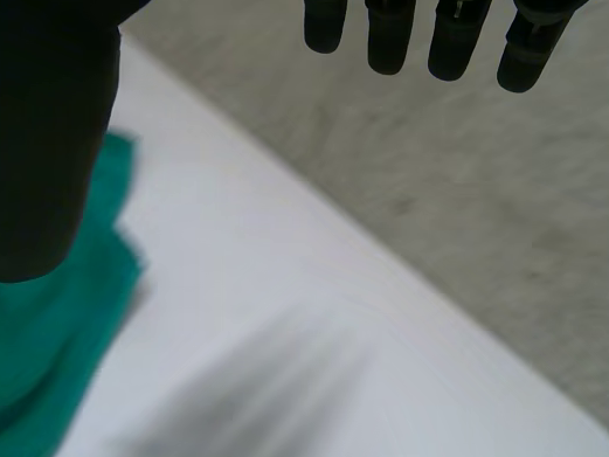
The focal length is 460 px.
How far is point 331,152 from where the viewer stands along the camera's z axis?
0.727 metres

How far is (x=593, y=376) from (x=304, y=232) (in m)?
0.438

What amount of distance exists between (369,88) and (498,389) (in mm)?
443

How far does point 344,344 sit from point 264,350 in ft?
0.319

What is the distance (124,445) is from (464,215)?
0.526 meters

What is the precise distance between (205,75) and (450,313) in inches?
22.28

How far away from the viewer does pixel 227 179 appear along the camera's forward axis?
24.28 inches

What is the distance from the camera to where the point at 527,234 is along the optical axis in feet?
2.031

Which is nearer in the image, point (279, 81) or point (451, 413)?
point (451, 413)

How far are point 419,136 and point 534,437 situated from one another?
1.335ft

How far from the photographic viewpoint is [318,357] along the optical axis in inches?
16.68

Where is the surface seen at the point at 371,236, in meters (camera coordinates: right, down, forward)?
(0.104, 0.013, 0.718)

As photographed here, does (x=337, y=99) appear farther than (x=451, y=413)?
Yes

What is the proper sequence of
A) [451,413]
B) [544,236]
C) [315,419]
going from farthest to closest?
[544,236] > [451,413] > [315,419]

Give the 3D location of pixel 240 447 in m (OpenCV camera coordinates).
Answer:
(-0.044, 0.150, 0.314)

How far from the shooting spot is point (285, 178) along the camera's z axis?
2.394 ft

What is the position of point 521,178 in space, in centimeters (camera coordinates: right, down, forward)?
(28.8, -6.7, 60.8)

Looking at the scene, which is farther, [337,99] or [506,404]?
[337,99]

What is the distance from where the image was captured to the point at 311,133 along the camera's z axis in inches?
28.99

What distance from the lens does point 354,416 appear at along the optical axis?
386 mm

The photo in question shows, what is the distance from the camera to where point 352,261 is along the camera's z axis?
2.019 feet

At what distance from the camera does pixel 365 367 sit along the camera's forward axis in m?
0.446

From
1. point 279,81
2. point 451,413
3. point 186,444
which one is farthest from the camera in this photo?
point 279,81
